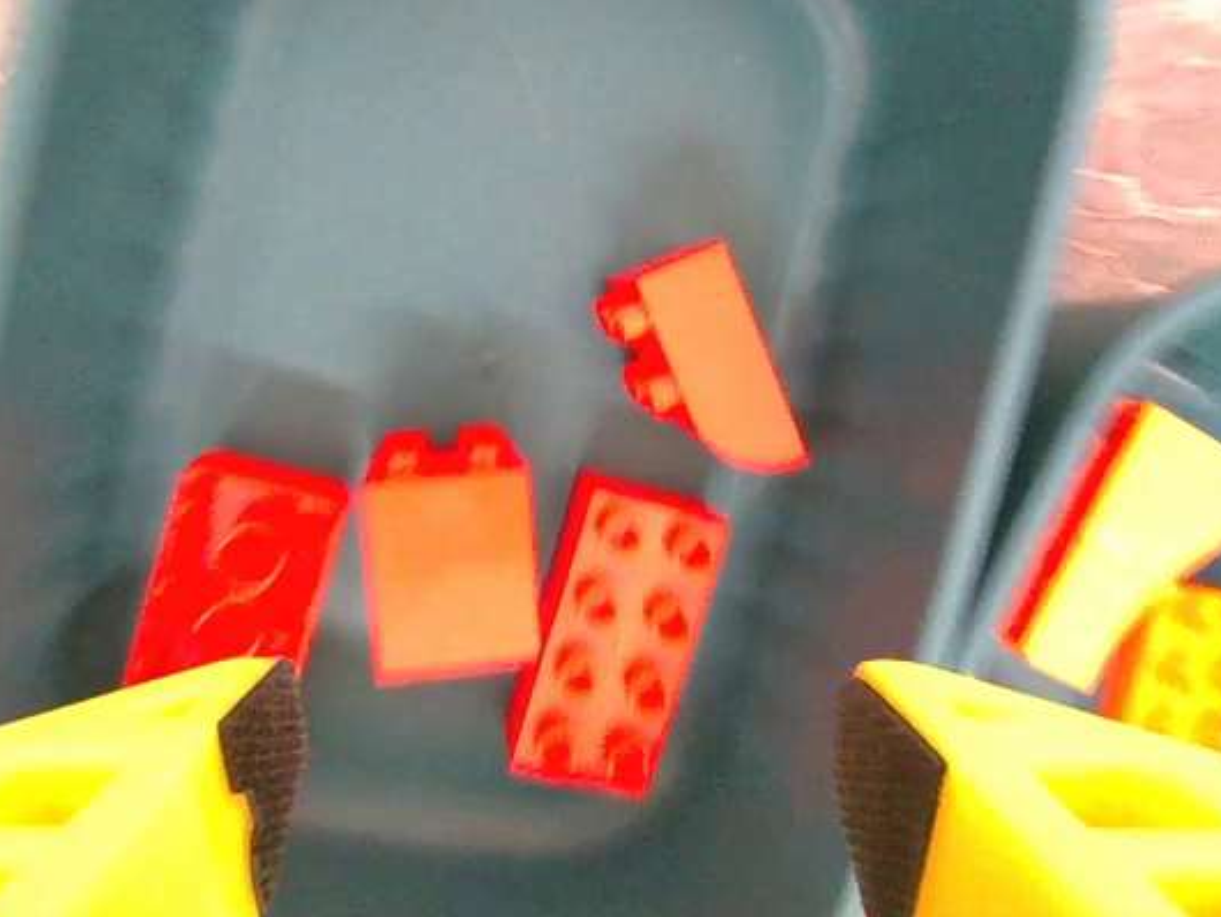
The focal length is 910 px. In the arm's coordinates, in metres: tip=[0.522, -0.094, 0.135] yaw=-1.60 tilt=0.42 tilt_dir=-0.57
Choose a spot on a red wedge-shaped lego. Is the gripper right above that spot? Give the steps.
Red wedge-shaped lego: at (448, 514)
Going straight down, the gripper lands at: (477, 514)
Gap right in the picture ~ -0.005 m
Gap up in the picture ~ 0.001 m
Picture right, in the arm's axes = (cos(yaw), sin(yaw)) = (cos(-1.60), sin(-1.60)) = (-0.029, -1.000)
Picture up, in the arm's axes = (-sin(yaw), cos(yaw)) = (1.000, -0.029)
Move = gap right * picture right + gap up * picture up = -0.005 * (-0.029, -1.000) + 0.001 * (1.000, -0.029) = (0.001, 0.005) m
New position = tip + move = (0.522, -0.094) + (0.001, 0.005) = (0.523, -0.089) m
Distance to move = sqrt(0.001**2 + 0.005**2) = 0.005 m
Lined up (within 0.02 m)? 0.005 < 0.02, so yes
